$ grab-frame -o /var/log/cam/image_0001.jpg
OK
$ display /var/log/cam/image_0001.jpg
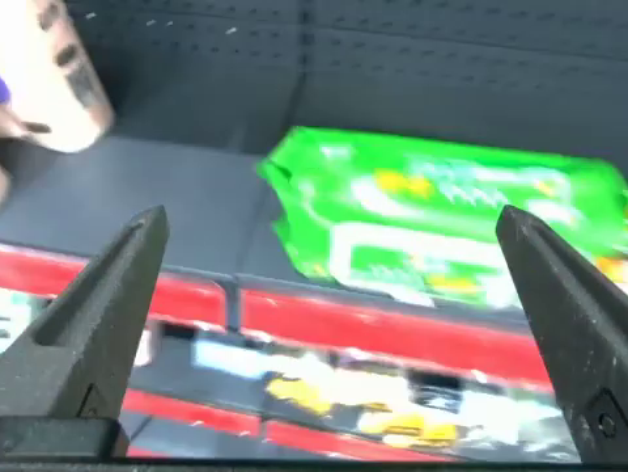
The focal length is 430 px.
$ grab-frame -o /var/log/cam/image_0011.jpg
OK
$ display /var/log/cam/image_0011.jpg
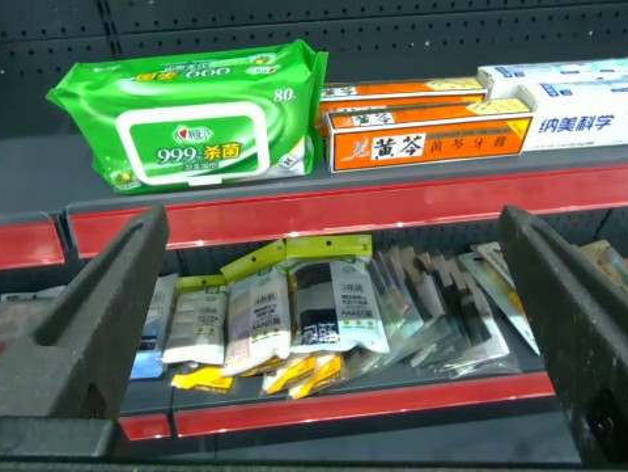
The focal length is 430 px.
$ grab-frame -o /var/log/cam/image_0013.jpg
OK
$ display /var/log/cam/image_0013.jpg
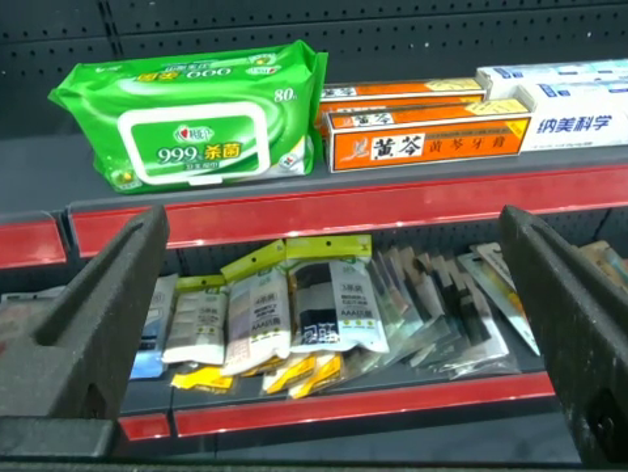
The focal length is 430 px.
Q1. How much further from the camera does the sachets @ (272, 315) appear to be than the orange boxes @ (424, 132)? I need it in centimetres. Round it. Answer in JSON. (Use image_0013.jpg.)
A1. {"result_cm": 37}

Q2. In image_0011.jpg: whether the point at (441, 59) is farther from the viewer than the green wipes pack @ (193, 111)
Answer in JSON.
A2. {"result": true}

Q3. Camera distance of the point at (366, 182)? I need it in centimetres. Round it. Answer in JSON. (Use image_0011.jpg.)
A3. {"result_cm": 42}

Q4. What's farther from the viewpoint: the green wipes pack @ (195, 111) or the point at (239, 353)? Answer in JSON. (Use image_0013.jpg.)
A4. {"result": "point at (239, 353)"}

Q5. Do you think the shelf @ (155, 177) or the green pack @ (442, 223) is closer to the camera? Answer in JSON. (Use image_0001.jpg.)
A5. {"result": "green pack"}

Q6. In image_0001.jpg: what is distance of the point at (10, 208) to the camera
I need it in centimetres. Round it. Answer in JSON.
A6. {"result_cm": 37}

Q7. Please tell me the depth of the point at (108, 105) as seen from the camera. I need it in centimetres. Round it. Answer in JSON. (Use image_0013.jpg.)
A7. {"result_cm": 34}

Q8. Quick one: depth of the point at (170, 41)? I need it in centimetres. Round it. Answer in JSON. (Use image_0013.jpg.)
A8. {"result_cm": 58}

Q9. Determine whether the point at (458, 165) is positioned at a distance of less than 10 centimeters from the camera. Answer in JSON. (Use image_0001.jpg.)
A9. {"result": false}

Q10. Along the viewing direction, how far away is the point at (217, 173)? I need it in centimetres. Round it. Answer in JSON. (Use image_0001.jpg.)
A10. {"result_cm": 41}

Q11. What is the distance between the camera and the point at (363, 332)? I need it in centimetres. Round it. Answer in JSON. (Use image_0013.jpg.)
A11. {"result_cm": 78}

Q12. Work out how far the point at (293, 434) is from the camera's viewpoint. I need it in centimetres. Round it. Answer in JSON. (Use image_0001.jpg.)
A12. {"result_cm": 70}

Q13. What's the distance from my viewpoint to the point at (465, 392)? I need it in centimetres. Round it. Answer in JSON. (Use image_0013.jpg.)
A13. {"result_cm": 92}

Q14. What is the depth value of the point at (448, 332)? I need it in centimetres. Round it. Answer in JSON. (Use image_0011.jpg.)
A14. {"result_cm": 94}

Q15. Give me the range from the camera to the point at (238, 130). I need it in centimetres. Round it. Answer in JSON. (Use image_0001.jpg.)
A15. {"result_cm": 44}

